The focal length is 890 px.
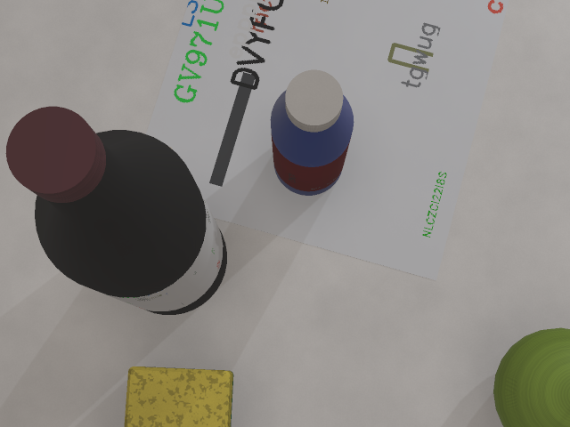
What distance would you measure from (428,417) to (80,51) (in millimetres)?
342

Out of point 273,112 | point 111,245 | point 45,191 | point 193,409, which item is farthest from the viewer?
point 193,409

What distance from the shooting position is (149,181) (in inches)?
14.69

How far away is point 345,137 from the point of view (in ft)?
1.63

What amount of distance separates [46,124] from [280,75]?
332mm

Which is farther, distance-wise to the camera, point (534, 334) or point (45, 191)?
point (534, 334)

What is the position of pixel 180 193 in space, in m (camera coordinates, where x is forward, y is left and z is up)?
(0.396, 0.047, 0.009)

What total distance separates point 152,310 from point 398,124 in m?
0.21

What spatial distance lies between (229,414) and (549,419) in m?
0.19

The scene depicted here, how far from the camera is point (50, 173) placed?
296 mm

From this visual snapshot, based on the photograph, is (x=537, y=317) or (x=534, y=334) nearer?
(x=534, y=334)

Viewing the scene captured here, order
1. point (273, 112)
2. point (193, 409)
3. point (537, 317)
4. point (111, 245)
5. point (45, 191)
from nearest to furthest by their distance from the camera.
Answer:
1. point (45, 191)
2. point (111, 245)
3. point (273, 112)
4. point (193, 409)
5. point (537, 317)

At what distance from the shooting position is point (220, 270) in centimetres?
56.0

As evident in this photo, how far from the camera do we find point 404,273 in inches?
23.28

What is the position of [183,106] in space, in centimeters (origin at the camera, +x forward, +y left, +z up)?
(61.1, 6.9, 7.4)

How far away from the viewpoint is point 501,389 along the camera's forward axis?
0.53 meters

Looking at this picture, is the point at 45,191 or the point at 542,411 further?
the point at 542,411

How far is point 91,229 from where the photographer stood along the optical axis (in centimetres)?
35.9

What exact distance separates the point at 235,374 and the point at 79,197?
0.968 feet

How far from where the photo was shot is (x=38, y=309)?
1.931 feet

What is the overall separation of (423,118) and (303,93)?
0.17 meters

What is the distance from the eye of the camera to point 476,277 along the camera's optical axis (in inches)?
23.25

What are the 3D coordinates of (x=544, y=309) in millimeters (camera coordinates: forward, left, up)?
(587, -171, -63)
